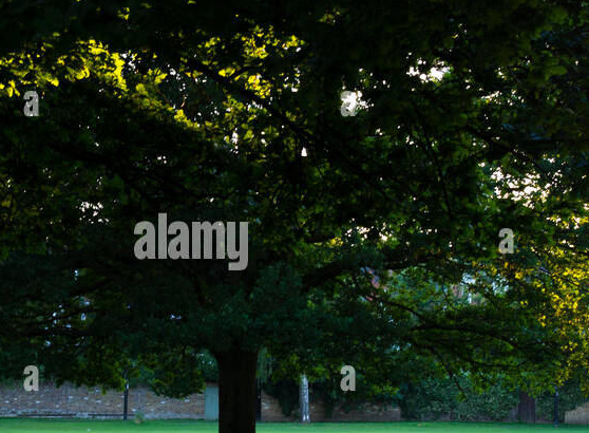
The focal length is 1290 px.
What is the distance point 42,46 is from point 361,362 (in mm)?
18346

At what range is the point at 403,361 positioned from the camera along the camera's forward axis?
3070 cm

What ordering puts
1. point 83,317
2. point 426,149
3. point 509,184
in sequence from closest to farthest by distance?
point 426,149 < point 509,184 < point 83,317

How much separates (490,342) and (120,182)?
19.0 metres

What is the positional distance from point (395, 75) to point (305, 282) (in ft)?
70.0

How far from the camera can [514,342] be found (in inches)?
1226

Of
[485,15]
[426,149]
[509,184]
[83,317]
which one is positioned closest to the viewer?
[485,15]

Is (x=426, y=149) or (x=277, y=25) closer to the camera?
(x=277, y=25)

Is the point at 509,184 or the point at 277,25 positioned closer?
the point at 277,25

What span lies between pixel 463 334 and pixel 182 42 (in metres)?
22.3

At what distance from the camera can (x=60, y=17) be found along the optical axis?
771cm

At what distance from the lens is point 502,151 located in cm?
1256

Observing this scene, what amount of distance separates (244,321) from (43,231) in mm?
12573

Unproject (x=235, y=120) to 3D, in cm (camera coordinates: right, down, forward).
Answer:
(-72, -116, 1574)

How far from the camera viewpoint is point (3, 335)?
29.8 meters

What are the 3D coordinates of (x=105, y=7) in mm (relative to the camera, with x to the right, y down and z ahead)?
(-1056, -1160, 7190)

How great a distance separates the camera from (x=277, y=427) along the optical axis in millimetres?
76626

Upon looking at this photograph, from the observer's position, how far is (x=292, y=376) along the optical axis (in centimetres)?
3245

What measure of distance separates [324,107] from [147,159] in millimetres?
3514

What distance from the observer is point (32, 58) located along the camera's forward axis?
12.8 metres

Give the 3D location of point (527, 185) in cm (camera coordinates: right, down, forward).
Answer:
(452, -59, 2566)

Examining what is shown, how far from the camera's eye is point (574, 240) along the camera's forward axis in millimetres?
30670
